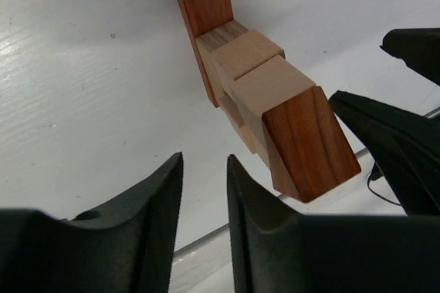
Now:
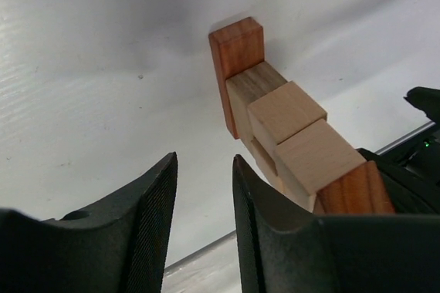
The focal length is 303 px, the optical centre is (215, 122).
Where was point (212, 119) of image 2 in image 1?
[192, 88]
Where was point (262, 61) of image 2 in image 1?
[231, 20]
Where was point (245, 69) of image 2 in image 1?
[215, 28]
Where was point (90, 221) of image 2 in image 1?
on the gripper
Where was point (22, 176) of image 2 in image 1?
[5, 135]
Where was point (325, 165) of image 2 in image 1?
[275, 91]
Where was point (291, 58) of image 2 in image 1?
[266, 25]
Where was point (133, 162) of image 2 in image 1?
[115, 129]
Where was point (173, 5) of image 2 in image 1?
out of view
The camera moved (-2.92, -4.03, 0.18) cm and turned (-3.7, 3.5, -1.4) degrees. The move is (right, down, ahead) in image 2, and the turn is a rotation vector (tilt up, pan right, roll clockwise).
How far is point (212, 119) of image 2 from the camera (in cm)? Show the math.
In image 1: (192, 88)
Lens distortion: small
Without the rotation = (192, 88) rotated by (3.7, -3.5, 1.4) degrees = (174, 67)
Shift in y = 67 - 119 = -52 px
Pixels from centre = 67 - 122 = -55 px
Depth = (focal length * move down - pixels from centre * move ahead) / shift = (303 * (-4.03) - (-55) * 0.18) / (-52) = (-1221.09 - (-9.9)) / (-52) = -1211.19 / (-52) = 23.3 cm
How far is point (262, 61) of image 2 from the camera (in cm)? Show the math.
In image 1: (231, 20)
Lens distortion: small
Without the rotation = (231, 20) rotated by (3.7, -3.5, 1.4) degrees = (215, -2)
Shift in y = -2 - 61 = -63 px
Pixels from centre = -2 - 122 = -124 px
Depth = (focal length * move down - pixels from centre * move ahead) / shift = (303 * (-4.03) - (-124) * 0.18) / (-63) = (-1221.09 - (-22.32)) / (-63) = -1198.77 / (-63) = 19.0 cm
